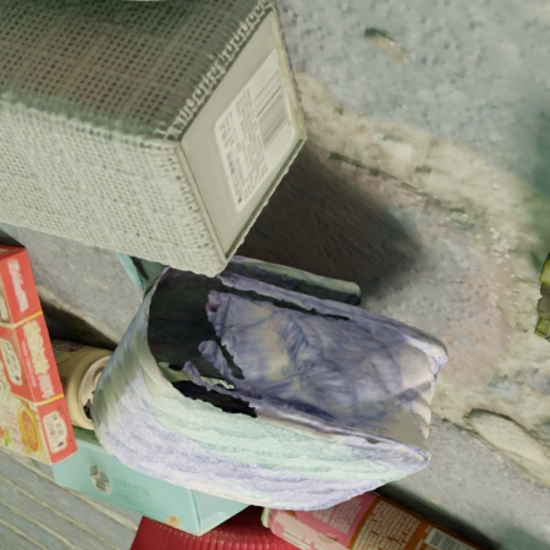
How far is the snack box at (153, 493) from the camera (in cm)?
81.1
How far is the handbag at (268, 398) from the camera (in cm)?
52.4
